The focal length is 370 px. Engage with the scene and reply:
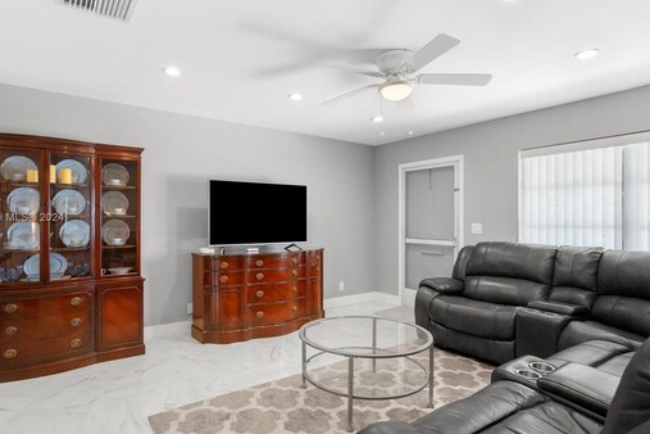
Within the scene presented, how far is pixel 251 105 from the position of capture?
385 cm

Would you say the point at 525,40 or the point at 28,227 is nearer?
the point at 525,40

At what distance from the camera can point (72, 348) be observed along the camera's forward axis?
315cm

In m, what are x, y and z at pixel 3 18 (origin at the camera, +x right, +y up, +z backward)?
(-1.92, 1.18, -2.15)

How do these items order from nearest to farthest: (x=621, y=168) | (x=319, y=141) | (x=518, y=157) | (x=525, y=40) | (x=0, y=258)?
1. (x=525, y=40)
2. (x=0, y=258)
3. (x=621, y=168)
4. (x=518, y=157)
5. (x=319, y=141)

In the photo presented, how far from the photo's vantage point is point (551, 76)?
3172 millimetres

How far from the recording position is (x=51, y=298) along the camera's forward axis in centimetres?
307

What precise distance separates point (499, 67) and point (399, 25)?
114cm

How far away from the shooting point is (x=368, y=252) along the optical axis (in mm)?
5906

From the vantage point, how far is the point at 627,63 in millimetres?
2922

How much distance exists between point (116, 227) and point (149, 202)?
0.47 meters

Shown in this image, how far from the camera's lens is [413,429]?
3.99 feet

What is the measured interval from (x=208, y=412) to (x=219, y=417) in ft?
0.36

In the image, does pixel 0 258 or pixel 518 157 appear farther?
pixel 518 157

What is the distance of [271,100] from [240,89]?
41 cm

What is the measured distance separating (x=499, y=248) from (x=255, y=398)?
110 inches

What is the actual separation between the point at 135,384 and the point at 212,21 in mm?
2702

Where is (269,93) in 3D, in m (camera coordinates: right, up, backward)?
(-0.52, 1.15, -3.47)

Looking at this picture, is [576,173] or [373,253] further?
[373,253]

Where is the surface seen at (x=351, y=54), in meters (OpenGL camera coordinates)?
(0.18, 1.15, -2.66)

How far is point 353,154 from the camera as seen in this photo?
571 cm

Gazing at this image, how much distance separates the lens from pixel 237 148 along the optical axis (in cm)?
453

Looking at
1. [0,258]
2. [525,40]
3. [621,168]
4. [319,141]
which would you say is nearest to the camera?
[525,40]
